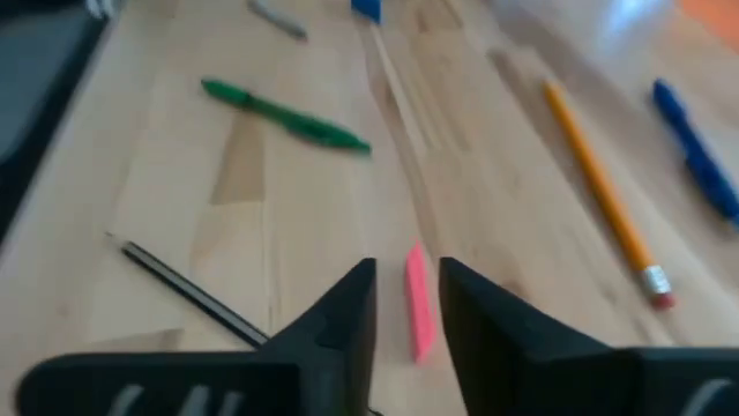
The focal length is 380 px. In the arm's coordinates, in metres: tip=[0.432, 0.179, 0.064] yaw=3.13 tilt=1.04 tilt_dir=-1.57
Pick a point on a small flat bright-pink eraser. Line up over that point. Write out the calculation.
Small flat bright-pink eraser: at (417, 314)
Where the gripper would land: (402, 353)
Error right in the picture ≈ 0.007 m
Error up in the picture ≈ 0.017 m
Picture right, in the arm's axes = (cos(yaw), sin(yaw)) = (cos(3.13), sin(3.13)) = (-1.000, 0.012)
Picture up, in the arm's axes = (-sin(yaw), cos(yaw)) = (-0.012, -1.000)
Move = error right × picture right + error up × picture up = 0.007 × (-1.000, 0.012) + 0.017 × (-0.012, -1.000) = (-0.007, -0.017) m
Target = tip + move = (0.432, 0.179) + (-0.007, -0.017) = (0.425, 0.162) m
Distance to move = √((-0.007)² + (-0.017)²) = 0.018 m
Lined up to begin with (within 0.02 m)? 0.018 < 0.02, so yes
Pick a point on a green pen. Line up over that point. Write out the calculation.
Green pen: at (284, 113)
Where the gripper would land: (402, 353)
Error right in the picture ≈ -0.074 m
Error up in the picture ≈ 0.152 m
Picture right, in the arm's axes = (cos(yaw), sin(yaw)) = (cos(3.13), sin(3.13)) = (-1.000, 0.012)
Picture up, in the arm's axes = (-sin(yaw), cos(yaw)) = (-0.012, -1.000)
Move = error right × picture right + error up × picture up = -0.074 × (-1.000, 0.012) + 0.152 × (-0.012, -1.000) = (0.072, -0.153) m
Target = tip + move = (0.432, 0.179) + (0.072, -0.153) = (0.504, 0.026) m
Distance to move = √(0.072² + (-0.153)²) = 0.169 m
Lined up to begin with (within 0.02 m)? 0.169 ≥ 0.02, so no
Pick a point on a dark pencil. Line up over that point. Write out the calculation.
Dark pencil: at (189, 294)
Where the gripper would land: (402, 353)
Error right in the picture ≈ -0.101 m
Error up in the picture ≈ 0.027 m
Picture right, in the arm's axes = (cos(yaw), sin(yaw)) = (cos(3.13), sin(3.13)) = (-1.000, 0.012)
Picture up, in the arm's axes = (-sin(yaw), cos(yaw)) = (-0.012, -1.000)
Move = error right × picture right + error up × picture up = -0.101 × (-1.000, 0.012) + 0.027 × (-0.012, -1.000) = (0.101, -0.028) m
Target = tip + move = (0.432, 0.179) + (0.101, -0.028) = (0.533, 0.151) m
Distance to move = √(0.101² + (-0.028)²) = 0.105 m
Lined up to begin with (within 0.02 m)? 0.105 ≥ 0.02, so no
